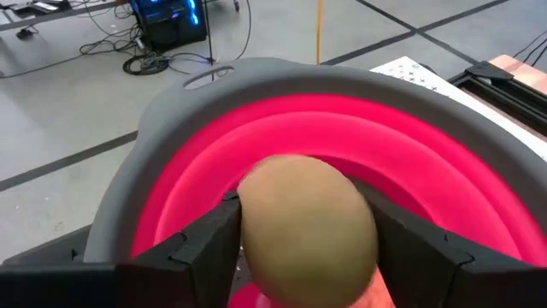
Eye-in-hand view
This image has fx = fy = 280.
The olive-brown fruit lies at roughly 87 millimeters from the camera.
